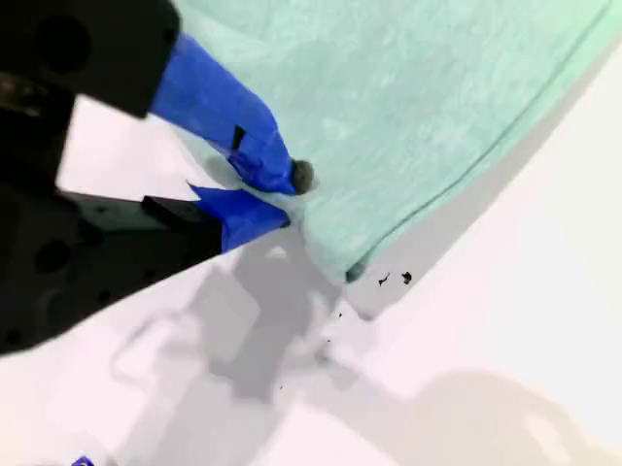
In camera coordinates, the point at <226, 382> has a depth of fifteen centimetres.
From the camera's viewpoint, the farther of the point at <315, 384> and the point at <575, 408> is the point at <315, 384>.
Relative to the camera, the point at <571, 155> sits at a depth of twelve centimetres.
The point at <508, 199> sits twelve centimetres from the camera.
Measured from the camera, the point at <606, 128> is eleven centimetres away.
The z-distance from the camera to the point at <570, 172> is twelve centimetres.
